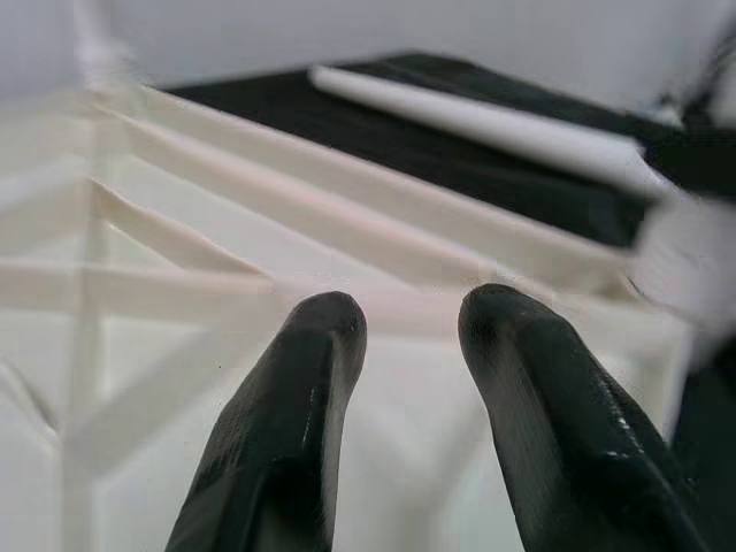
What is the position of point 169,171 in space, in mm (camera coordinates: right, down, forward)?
(-155, -79, 353)

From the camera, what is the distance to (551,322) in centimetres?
7.4

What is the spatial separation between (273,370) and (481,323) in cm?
4.1

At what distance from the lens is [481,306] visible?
0.09m

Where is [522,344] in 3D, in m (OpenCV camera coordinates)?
(0.023, 0.011, 0.071)

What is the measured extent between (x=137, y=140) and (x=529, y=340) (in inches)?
14.79

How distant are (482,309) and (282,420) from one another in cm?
4.6

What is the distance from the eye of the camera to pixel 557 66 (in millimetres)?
871

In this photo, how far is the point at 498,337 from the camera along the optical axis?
80 millimetres

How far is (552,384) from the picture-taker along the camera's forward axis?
6.4cm

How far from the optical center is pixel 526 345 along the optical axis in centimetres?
7.1

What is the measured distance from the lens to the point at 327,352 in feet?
0.23

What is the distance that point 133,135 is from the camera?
0.36 metres

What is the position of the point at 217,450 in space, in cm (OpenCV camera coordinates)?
(-2.0, 2.3, 6.1)

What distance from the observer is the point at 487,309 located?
0.09m
